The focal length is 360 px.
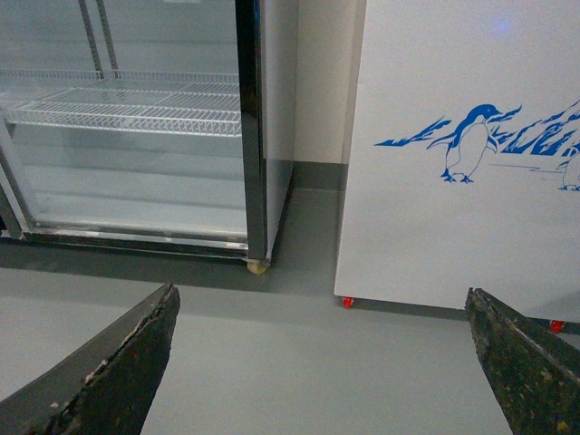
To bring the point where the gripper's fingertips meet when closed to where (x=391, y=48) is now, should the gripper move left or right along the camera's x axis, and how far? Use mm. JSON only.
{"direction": "right", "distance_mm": 137}

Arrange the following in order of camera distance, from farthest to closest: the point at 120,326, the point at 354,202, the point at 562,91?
the point at 354,202, the point at 562,91, the point at 120,326

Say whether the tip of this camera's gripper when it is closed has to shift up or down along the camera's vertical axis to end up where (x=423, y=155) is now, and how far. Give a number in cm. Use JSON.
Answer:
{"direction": "up", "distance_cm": 13.0}

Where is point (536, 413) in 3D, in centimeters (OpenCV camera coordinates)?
(5.2, 4.0, 7.5)

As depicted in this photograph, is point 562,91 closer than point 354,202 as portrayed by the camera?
Yes

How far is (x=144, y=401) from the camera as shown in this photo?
84 millimetres

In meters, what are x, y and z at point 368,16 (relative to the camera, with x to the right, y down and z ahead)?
(0.111, -0.291, 0.506)

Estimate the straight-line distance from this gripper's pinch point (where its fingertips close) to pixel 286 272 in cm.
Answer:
82.0

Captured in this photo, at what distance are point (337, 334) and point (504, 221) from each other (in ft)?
1.26

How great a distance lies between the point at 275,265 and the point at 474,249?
1.555 feet

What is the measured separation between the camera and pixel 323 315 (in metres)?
0.80

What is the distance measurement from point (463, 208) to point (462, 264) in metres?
0.12

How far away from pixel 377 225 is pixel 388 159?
127 mm

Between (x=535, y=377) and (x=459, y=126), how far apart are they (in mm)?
546

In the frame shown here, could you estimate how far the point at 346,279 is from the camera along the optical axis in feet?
2.41

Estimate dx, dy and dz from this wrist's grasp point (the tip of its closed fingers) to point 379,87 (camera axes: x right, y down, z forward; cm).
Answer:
(12.5, -22.4, 43.7)

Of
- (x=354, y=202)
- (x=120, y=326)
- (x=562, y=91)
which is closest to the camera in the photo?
(x=120, y=326)

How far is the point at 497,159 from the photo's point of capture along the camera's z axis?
56.3 cm

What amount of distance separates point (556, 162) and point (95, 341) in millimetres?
674

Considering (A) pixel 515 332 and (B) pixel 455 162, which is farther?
(B) pixel 455 162

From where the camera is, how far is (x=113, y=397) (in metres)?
0.07

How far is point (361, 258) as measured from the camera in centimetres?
70.3

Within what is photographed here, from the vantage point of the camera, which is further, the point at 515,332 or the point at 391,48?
the point at 391,48

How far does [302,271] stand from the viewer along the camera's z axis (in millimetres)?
920

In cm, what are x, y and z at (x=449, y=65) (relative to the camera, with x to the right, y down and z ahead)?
(22.6, -22.3, 50.8)

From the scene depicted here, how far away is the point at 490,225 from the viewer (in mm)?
622

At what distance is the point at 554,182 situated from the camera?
572 mm
